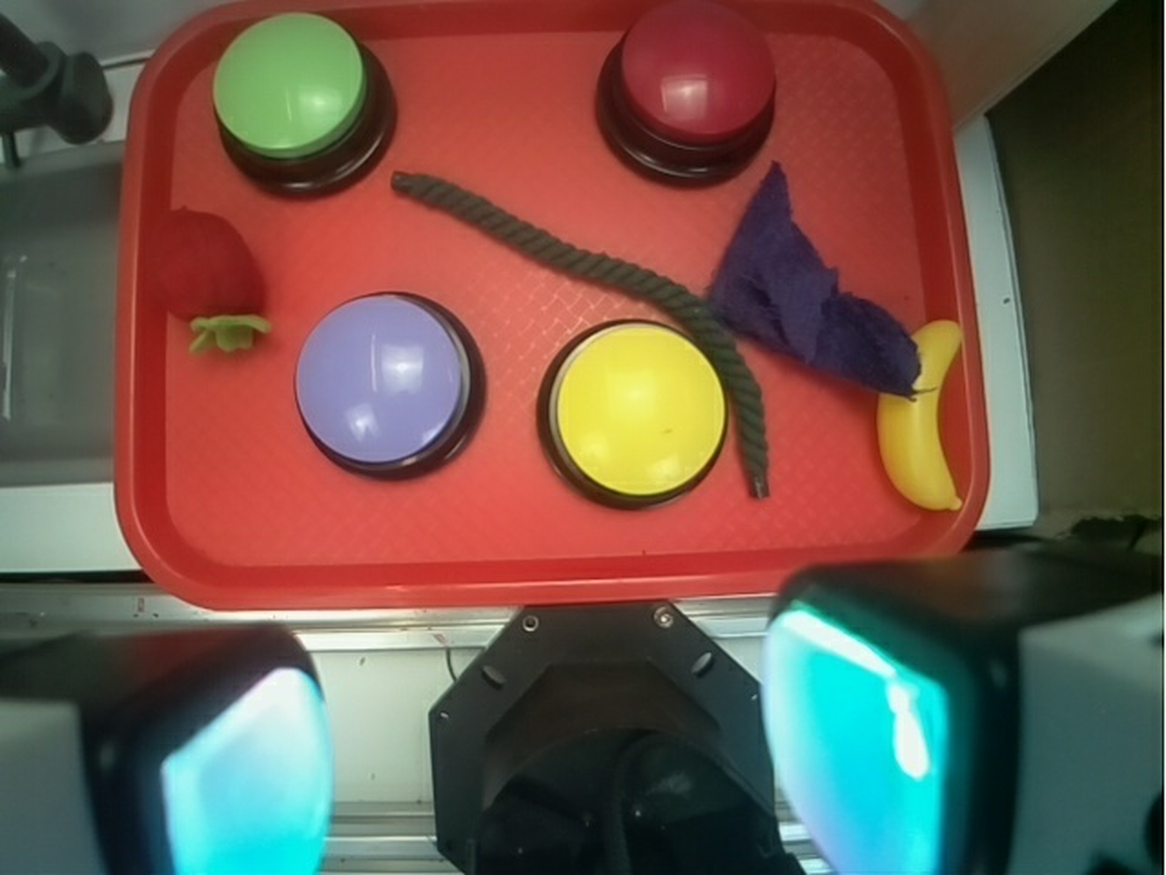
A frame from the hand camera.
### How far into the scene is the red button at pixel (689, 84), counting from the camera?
0.260 meters.

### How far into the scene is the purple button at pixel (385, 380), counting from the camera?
0.258 meters.

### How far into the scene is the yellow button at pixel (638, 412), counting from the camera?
0.253 meters.

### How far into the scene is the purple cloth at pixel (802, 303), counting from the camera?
0.266 meters.

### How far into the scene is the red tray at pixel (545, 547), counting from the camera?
0.289 meters.

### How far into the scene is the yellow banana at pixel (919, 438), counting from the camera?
0.272 meters.

